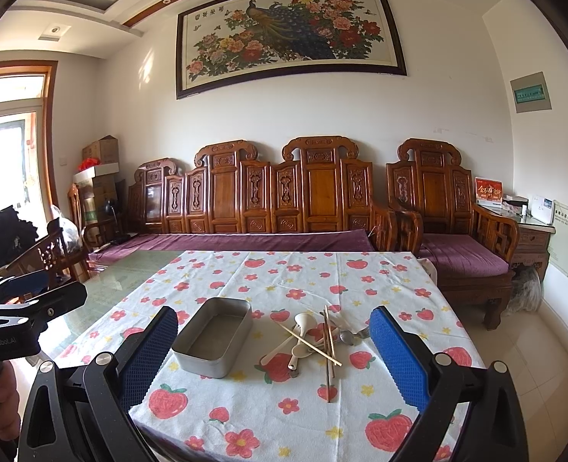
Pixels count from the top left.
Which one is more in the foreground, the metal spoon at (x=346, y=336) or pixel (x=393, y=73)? The metal spoon at (x=346, y=336).
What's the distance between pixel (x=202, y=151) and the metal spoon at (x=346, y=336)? About 5.5 ft.
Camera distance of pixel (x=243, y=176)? About 5.5 ft.
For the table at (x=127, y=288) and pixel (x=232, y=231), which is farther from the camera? Pixel (x=232, y=231).
